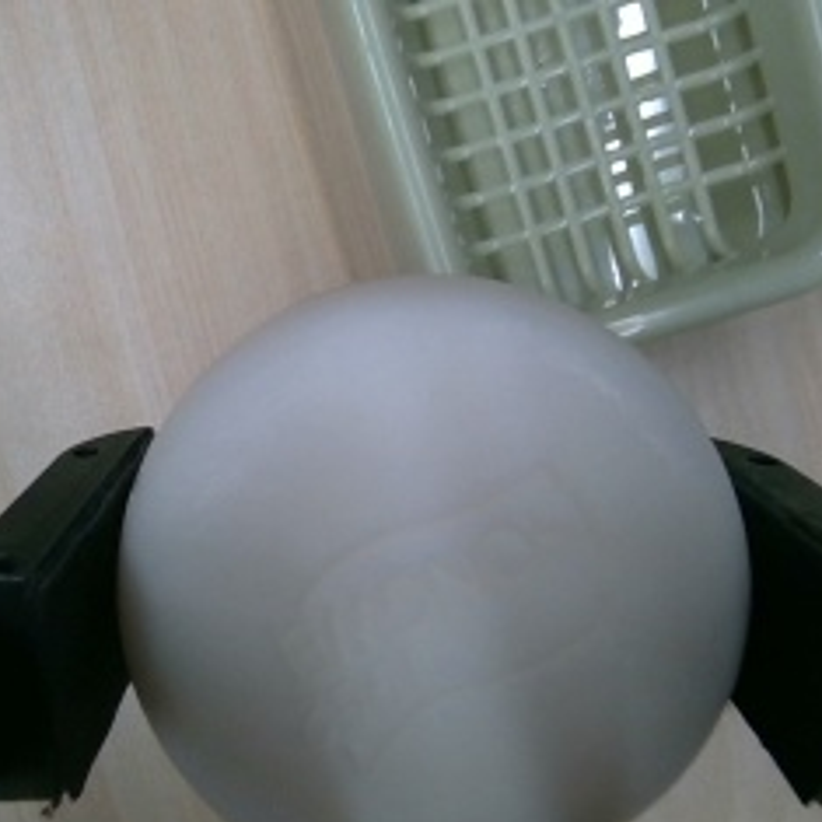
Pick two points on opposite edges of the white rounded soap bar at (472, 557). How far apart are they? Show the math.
Actual size: about 5.8 cm
Opposite edges: (124, 557), (743, 557)
Size in pixels = 743 - 124 = 619 px
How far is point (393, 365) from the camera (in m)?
0.07
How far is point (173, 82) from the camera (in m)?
0.17
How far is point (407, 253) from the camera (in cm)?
14.7
